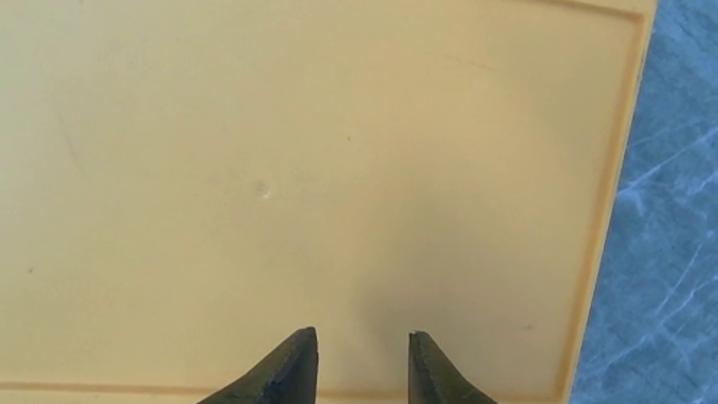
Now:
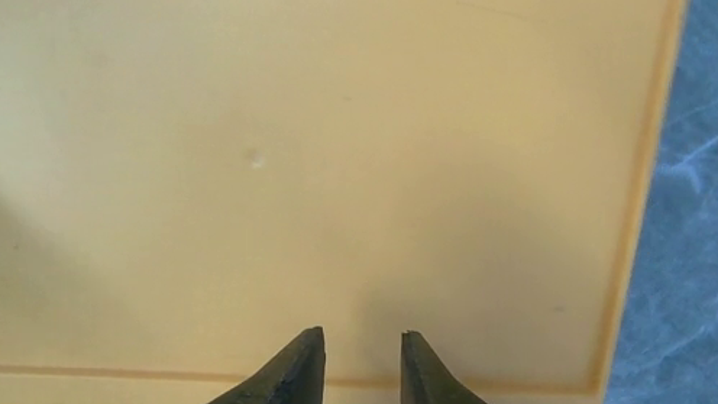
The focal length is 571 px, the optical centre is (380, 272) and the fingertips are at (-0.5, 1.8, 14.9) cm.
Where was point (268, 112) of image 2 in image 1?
[276, 148]
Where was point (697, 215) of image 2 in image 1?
[640, 235]
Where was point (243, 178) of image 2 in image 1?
[253, 208]
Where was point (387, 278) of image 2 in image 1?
[377, 294]
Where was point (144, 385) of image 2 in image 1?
[151, 400]
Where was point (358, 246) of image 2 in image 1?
[352, 266]
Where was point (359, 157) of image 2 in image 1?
[356, 188]
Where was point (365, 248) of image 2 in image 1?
[358, 267]
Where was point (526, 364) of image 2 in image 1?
[500, 374]
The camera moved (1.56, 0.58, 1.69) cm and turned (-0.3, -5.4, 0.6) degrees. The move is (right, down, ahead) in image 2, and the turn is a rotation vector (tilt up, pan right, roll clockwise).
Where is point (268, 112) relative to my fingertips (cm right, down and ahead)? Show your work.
Match in image 1: (276, 148)
Lens distortion: small
Corrected for the turn = (276, 148) rotated by (0.3, 5.4, -0.6) degrees = (329, 147)
Disparity in x = 329 - 268 = 61 px
Pixels from centre = 329 - 380 = -51 px
Depth = (focal length * move right - pixels from centre * move ahead) / disparity = (571 * 1.56 - (-51) * 1.69) / 61 = (890.76 - (-86.19)) / 61 = 976.95 / 61 = 16.0 cm
Right of the camera = (x - centre x) * depth / focal length = (268 - 380) * 16.0 / 571 = -3.1 cm
Down from the camera = (y - centre y) * depth / focal length = (112 - 272) * 16.0 / 571 = -4.5 cm
From the fingertips = (right, down, depth) - fingertips = (-3.1, -4.5, 16.0) - (-0.5, 1.8, 14.9) = (-2.6, -6.3, 1.1) cm
Would closing now pinch that exact spot? no
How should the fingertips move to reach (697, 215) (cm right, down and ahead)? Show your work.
Match in image 1: (640, 235)
Lens distortion: small
Corrected for the turn = (640, 235) rotated by (0.3, 5.4, -0.6) degrees = (708, 227)
Disparity in y = 227 - 215 = 12 px
Pixels from centre = 227 - 272 = -45 px
Depth = (focal length * move down - pixels from centre * move ahead) / disparity = (571 * 0.58 - (-45) * 1.69) / 12 = (331.18 - (-76.05)) / 12 = 407.23 / 12 = 33.9 cm
Right of the camera ~ 19.0 cm
Down from the camera ~ -3.4 cm
From the fingertips = (right, down, depth) - fingertips = (19.0, -3.4, 33.9) - (-0.5, 1.8, 14.9) = (19.5, -5.2, 19.0) cm
Would closing now pinch that exact spot? no
